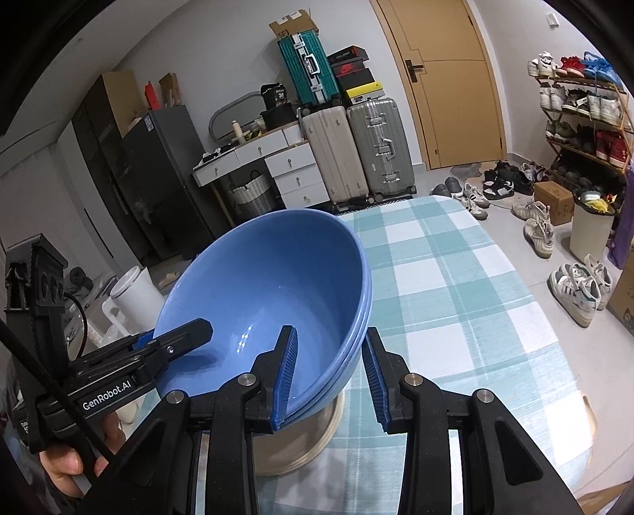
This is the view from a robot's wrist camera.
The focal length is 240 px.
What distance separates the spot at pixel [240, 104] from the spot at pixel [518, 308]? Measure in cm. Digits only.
271.4

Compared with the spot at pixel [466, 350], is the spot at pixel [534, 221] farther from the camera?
yes

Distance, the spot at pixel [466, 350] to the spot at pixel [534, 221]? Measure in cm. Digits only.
132.2

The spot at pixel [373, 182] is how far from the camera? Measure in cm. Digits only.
188.4

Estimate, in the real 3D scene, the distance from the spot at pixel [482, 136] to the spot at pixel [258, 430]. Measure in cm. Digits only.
316.8

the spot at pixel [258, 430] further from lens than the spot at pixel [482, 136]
no

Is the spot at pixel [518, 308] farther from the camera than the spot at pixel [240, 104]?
no

